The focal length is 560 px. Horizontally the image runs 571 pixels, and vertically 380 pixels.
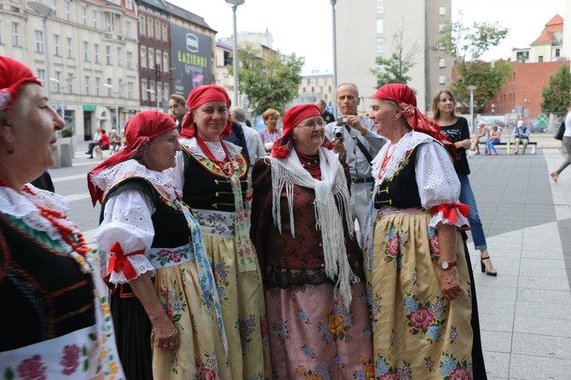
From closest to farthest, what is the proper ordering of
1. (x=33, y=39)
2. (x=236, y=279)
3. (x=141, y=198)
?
(x=141, y=198), (x=236, y=279), (x=33, y=39)

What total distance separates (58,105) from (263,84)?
57.8 feet

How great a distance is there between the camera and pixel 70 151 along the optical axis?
21031mm

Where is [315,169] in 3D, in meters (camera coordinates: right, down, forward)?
(0.17, -0.12, 3.24)

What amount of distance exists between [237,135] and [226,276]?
4.46 ft

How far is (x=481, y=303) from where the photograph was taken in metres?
4.88

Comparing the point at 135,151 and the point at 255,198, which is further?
the point at 255,198

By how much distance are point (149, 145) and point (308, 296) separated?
1.23 metres

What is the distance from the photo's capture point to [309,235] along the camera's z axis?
3.15 metres

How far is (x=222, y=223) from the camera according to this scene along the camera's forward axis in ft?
10.1

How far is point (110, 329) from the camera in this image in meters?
1.60

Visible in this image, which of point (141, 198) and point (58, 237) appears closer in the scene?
point (58, 237)

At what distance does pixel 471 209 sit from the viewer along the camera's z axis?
18.2 ft

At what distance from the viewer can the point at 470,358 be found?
9.88 ft

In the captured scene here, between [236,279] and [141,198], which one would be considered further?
[236,279]

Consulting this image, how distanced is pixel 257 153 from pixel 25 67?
5.23 metres

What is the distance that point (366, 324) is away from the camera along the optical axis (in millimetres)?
3252

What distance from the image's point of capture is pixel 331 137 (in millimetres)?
4340

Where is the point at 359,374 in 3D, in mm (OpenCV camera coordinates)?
(416, 1040, 3164)

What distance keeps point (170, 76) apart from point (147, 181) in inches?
2596

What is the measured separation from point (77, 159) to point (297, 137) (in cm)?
2520

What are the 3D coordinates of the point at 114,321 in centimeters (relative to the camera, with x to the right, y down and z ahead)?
(-79, 61, 258)

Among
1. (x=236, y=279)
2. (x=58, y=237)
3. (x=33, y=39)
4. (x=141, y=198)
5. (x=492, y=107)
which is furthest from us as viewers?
(x=492, y=107)
